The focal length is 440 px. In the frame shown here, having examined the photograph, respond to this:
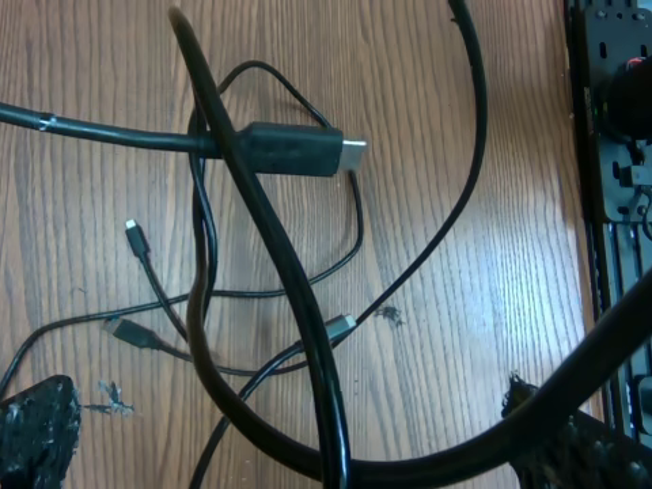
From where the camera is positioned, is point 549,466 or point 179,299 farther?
point 179,299

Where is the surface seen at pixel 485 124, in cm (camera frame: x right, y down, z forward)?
(14.4, -10.9, 41.0)

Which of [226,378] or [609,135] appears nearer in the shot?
[226,378]

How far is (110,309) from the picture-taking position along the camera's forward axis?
0.330 metres

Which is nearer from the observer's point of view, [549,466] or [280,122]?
[549,466]

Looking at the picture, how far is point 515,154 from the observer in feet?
1.348

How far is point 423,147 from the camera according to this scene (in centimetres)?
39.6

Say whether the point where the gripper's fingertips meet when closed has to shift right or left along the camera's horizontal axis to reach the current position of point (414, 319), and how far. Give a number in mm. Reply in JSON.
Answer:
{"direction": "right", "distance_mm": 80}

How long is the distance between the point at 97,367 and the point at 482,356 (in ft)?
1.016

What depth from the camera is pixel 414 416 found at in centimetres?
36.1

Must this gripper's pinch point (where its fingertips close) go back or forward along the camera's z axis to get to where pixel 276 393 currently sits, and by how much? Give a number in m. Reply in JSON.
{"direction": "forward", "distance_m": 0.249}

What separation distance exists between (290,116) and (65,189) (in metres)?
0.192

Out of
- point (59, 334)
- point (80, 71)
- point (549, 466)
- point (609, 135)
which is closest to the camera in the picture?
point (549, 466)

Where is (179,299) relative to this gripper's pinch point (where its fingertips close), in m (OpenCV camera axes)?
(-0.108, 0.009, 0.245)

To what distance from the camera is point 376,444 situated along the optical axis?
1.155ft

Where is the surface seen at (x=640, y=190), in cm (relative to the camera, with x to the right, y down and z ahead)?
(26.9, -4.6, 39.4)

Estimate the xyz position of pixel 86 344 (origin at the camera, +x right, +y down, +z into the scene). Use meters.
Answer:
(-0.183, 0.076, 0.324)

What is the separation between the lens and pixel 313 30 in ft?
1.288

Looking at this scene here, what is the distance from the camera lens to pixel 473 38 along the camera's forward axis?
420 mm

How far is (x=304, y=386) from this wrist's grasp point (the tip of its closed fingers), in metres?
0.266

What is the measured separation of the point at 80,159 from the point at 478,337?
1.178 feet

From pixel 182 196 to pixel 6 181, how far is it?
5.41 inches

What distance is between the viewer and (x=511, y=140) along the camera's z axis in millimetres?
412

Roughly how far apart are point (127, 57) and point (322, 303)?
0.263 metres

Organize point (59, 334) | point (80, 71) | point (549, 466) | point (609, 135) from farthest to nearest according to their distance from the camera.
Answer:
point (609, 135), point (80, 71), point (59, 334), point (549, 466)

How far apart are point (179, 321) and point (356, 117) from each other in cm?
22.7

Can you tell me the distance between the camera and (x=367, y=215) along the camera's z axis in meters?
0.378
